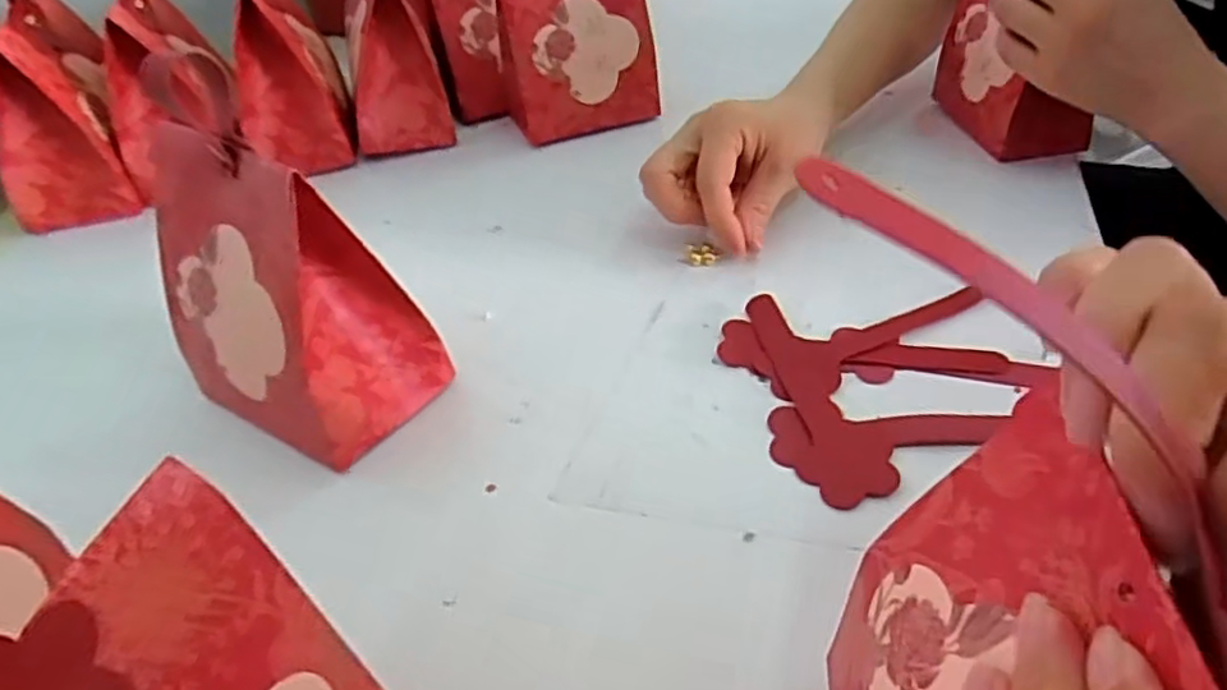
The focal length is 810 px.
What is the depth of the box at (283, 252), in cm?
33.9
